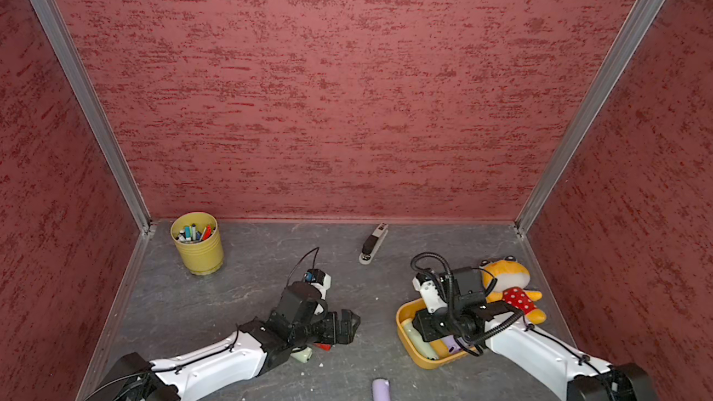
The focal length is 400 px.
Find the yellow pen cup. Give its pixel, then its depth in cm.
(197, 236), 106.5 cm
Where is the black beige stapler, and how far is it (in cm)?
(372, 244), 112.1 cm
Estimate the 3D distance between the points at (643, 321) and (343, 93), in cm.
80.8
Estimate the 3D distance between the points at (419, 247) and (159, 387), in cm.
88.8
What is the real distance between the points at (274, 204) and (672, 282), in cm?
95.4
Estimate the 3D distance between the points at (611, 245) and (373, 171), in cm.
59.5
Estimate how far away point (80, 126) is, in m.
0.943
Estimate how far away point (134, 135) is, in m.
1.039
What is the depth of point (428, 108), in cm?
96.9
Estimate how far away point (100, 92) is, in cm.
94.7
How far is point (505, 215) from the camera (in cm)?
124.9
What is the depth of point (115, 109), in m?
0.981
